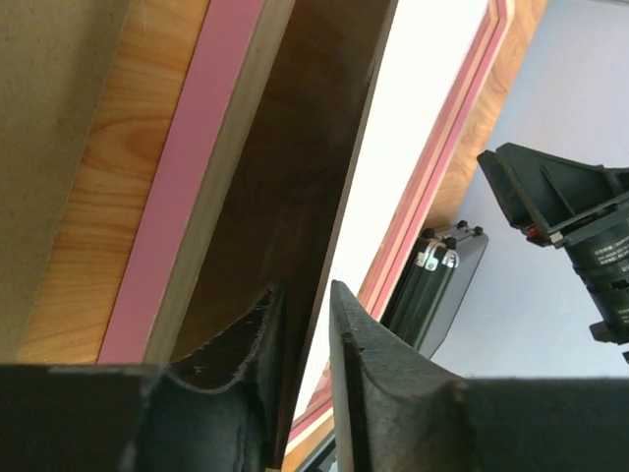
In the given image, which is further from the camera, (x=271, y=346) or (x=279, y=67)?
(x=279, y=67)

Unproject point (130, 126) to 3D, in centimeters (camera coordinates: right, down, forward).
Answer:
(-5.7, -3.4, 12.9)

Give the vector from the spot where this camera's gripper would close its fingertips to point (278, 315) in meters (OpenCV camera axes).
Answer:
(-0.007, 0.002, -0.040)

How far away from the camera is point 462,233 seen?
0.614 meters

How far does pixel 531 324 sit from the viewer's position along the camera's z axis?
2.288 ft

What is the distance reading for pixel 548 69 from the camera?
0.662 metres

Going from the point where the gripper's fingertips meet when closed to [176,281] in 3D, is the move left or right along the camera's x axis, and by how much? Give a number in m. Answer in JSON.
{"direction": "left", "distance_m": 0.043}

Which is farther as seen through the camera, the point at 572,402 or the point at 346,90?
the point at 346,90

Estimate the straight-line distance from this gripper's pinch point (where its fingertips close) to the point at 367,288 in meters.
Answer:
0.263

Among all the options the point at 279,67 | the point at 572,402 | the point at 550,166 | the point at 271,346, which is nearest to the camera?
the point at 572,402

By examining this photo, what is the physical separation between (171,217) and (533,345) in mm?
718

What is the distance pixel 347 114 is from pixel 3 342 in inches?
7.55

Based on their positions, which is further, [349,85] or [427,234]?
[427,234]

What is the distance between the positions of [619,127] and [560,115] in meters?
0.081

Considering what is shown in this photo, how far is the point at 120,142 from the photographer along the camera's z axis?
12.9 cm

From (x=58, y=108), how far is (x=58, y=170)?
17mm

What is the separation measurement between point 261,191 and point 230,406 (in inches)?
6.61

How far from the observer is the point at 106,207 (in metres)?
0.134

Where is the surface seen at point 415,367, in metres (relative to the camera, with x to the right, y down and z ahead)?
(0.018, 0.024, 0.077)

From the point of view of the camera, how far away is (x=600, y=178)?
33.4 cm

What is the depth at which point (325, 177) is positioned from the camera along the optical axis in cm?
25.4

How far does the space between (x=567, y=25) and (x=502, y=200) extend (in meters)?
0.403

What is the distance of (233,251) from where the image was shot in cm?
20.6

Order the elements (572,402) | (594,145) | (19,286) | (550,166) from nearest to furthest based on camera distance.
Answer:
(572,402), (19,286), (550,166), (594,145)

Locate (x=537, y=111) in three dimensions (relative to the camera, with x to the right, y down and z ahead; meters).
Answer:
(0.353, -0.197, 0.674)

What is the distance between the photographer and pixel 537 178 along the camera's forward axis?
1.129ft

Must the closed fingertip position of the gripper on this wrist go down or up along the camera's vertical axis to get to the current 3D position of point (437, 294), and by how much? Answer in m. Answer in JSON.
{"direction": "down", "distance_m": 0.044}
